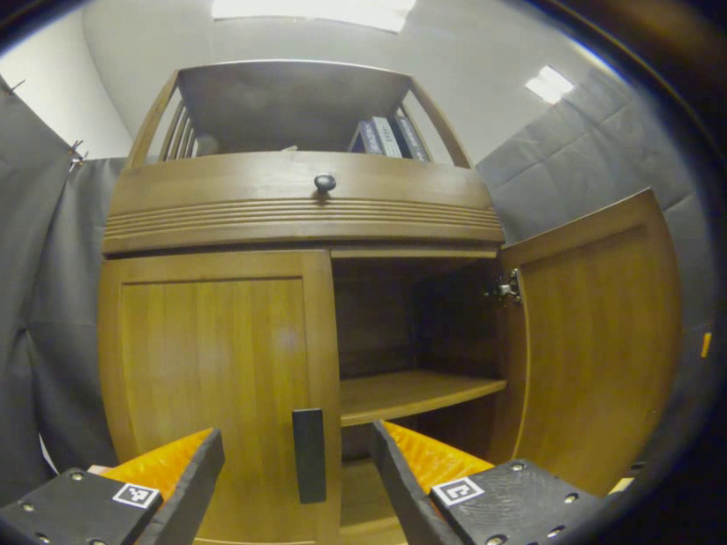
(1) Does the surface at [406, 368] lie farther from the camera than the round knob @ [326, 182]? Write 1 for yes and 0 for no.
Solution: 1
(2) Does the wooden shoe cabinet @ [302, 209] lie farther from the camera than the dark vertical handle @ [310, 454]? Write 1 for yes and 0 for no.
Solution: 1
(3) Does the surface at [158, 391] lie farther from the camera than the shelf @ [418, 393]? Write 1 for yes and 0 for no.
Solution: 0
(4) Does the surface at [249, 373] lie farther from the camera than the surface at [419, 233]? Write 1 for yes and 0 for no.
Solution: 0
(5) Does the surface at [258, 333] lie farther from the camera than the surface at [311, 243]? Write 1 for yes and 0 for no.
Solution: 0
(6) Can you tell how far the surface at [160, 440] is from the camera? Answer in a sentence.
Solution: The depth at the surface at [160, 440] is 20.9cm.
